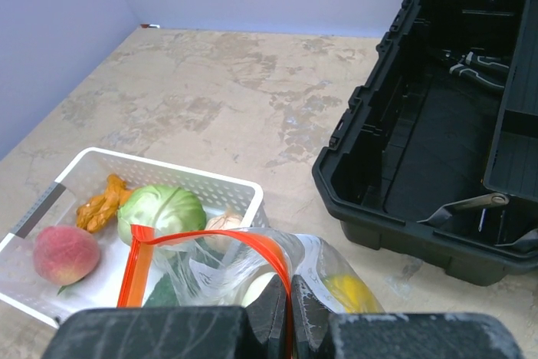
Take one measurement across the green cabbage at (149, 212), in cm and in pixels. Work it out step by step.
True size: about 9.1 cm
Opposite edges: (118, 219), (199, 202)
Apparent size = sqrt((199 - 118)^2 + (219 - 202)^2) = 83 px
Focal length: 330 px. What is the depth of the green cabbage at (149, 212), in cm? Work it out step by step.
Distance = focal length * true size / apparent size = 330 * 9.1 / 83 = 36.2 cm
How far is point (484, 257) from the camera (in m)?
0.266
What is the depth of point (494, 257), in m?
0.263
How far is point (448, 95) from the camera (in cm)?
50.5
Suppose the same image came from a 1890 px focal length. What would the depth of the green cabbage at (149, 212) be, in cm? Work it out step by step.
Distance = focal length * true size / apparent size = 1890 * 9.1 / 83 = 207.2 cm
